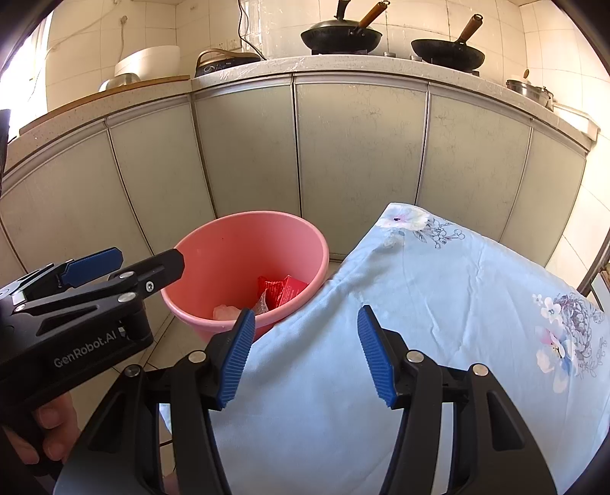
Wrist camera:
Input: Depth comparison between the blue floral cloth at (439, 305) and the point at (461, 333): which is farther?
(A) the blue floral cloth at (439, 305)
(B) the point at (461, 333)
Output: A
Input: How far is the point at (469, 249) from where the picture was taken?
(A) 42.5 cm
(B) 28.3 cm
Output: B
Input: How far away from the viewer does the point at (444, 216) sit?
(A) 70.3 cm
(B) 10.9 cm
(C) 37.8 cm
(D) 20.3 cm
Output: A
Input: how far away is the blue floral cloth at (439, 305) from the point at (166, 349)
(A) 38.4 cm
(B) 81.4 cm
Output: B
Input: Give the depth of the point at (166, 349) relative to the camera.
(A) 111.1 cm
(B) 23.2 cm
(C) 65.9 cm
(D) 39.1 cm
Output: C
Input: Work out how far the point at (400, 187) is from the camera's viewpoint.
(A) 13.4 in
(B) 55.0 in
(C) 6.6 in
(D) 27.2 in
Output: D
